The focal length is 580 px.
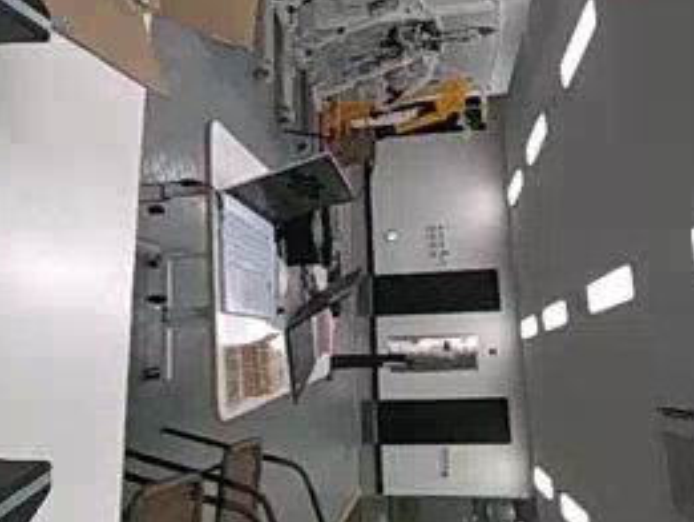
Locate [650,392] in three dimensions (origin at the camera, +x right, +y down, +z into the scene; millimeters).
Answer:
(2252, 981, 4386)

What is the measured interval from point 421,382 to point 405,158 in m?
3.599

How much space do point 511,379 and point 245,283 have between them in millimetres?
8537

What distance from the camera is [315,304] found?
169.7 cm

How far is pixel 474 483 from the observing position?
9091 mm

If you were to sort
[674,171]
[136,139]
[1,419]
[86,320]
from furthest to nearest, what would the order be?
[674,171], [136,139], [86,320], [1,419]

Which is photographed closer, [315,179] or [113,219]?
[113,219]

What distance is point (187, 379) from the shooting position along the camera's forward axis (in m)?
2.583

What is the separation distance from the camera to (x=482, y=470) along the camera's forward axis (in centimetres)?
908.6

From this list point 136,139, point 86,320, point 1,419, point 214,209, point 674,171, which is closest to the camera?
point 1,419

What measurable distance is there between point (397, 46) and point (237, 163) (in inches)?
133.04

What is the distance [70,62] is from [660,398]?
456.9cm

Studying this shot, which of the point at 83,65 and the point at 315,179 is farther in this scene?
the point at 315,179

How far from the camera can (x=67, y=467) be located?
45.9 cm

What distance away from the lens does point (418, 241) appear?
9.342 m

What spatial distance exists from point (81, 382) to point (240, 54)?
11.665 feet

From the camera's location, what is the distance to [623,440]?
5.000 meters

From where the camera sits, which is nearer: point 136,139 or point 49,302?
point 49,302

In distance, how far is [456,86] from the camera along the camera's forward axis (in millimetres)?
6435

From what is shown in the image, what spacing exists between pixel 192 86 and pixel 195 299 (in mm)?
1130

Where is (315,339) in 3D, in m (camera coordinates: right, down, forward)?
(-0.110, 0.261, 1.936)

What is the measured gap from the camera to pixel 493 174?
30.401ft

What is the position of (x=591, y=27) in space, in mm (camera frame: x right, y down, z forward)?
(2210, -2114, 5240)
